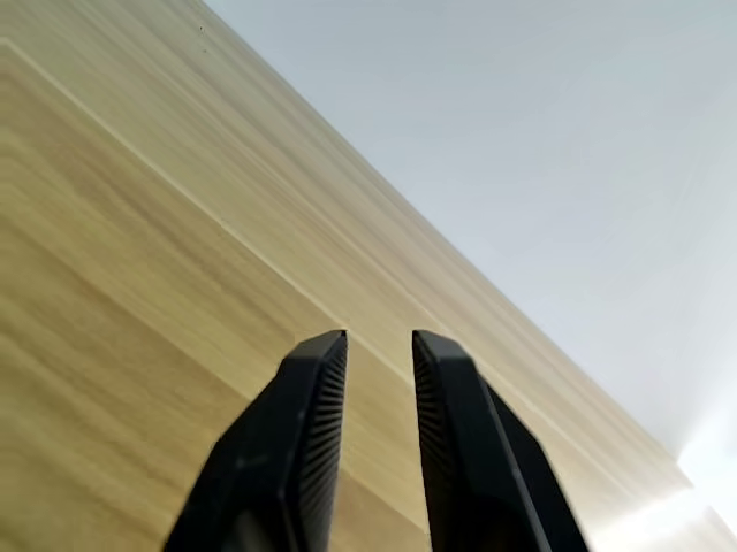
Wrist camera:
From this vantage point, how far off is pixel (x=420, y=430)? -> About 8.0 centimeters
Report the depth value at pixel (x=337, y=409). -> About 7.8 centimeters
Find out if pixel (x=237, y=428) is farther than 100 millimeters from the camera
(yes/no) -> No
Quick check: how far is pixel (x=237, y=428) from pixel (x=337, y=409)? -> About 2.3 centimeters
